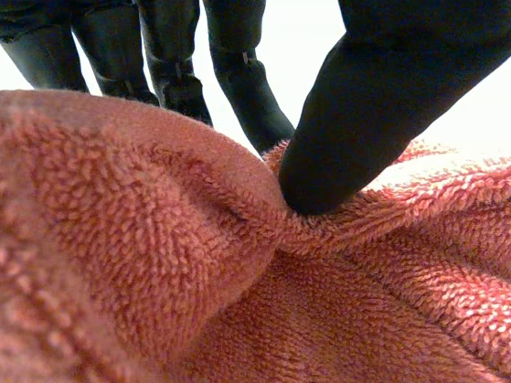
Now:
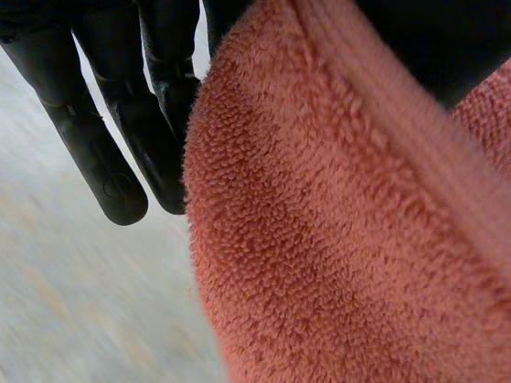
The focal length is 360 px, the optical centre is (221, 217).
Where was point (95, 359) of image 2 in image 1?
out of view
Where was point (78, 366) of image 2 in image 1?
out of view
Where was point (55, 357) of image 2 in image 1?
out of view
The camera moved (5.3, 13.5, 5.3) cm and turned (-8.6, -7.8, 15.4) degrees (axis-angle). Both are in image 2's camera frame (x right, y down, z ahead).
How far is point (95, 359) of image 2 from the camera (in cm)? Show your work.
Same point in image 1: out of view, so can't triangulate
Depth by eye: about 49.9 cm
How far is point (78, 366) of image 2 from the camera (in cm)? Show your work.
Same point in image 1: out of view, so can't triangulate
Depth by eye: about 49.7 cm
